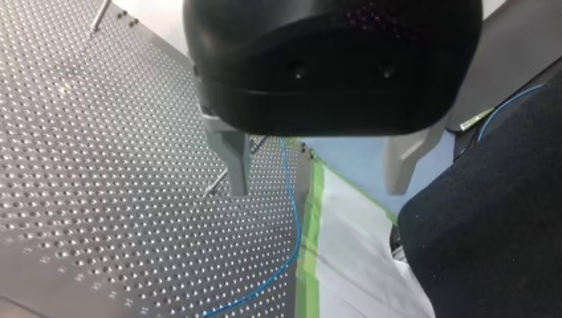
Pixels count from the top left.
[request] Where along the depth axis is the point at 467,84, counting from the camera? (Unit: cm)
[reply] The point at 467,84 sits about 151.6 cm away.
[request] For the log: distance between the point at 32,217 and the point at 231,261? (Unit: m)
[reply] Around 0.270 m, point to point.
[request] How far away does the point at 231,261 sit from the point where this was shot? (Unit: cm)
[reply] About 61.2 cm.
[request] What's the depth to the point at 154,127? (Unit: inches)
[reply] The camera is 28.0 in from the point at 154,127.
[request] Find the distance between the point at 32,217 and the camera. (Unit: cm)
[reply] Roughly 45.5 cm.
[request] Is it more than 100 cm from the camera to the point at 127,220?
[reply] No
